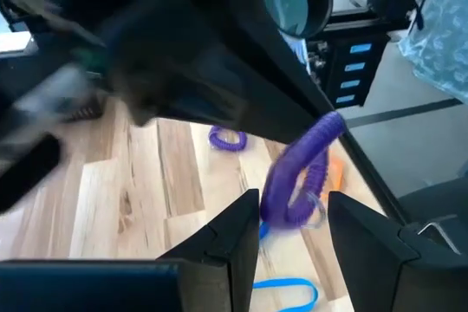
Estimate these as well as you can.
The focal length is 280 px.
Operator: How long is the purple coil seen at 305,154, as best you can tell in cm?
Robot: Along its longest axis, the purple coil seen at 305,154 measures 3.9 centimetres.
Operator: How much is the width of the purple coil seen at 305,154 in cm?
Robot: A gripper closing on the purple coil seen at 305,154 needs an opening of about 1.8 centimetres.
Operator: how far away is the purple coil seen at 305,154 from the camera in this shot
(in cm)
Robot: Along the camera's viewing axis, the purple coil seen at 305,154 is 9.2 centimetres out.
